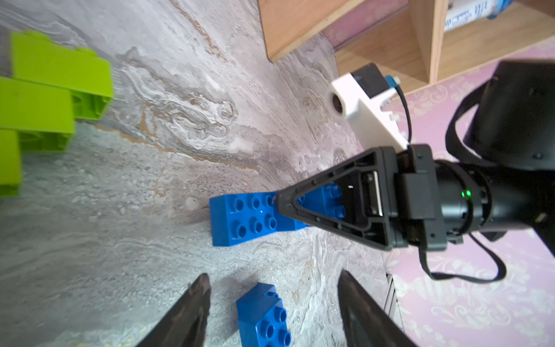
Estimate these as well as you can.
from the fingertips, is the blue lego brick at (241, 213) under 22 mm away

no

